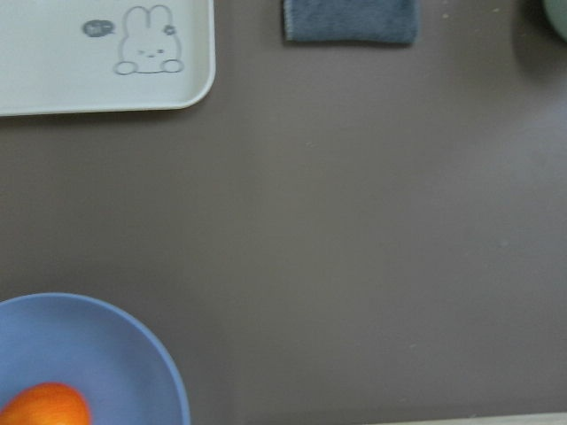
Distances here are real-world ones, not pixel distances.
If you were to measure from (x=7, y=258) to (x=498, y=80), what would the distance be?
1.549 ft

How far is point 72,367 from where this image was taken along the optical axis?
34.8 cm

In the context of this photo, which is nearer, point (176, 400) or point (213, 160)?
point (176, 400)

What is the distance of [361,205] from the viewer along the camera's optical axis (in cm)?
37.1

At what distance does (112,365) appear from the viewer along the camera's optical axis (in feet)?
1.139

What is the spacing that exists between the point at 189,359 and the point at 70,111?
0.788 feet

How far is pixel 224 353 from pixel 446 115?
295 mm

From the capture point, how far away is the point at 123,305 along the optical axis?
14.08 inches

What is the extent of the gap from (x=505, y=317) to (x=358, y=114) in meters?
0.227

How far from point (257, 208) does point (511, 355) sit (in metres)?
0.265

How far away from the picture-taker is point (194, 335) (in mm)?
358

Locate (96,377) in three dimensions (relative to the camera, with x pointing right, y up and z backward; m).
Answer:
(-0.160, -0.142, -0.348)

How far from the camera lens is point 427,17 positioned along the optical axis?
15.11 inches

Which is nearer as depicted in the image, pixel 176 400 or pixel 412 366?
pixel 176 400

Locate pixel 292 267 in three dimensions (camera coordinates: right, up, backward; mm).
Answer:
(7, -51, -365)

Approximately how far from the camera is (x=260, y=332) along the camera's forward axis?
0.360 metres

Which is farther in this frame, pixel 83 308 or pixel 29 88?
pixel 29 88

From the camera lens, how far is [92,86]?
14.38 inches

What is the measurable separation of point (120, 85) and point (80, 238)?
0.141 meters

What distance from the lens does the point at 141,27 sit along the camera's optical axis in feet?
1.217

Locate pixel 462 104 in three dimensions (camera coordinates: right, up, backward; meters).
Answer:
(0.166, 0.099, -0.381)
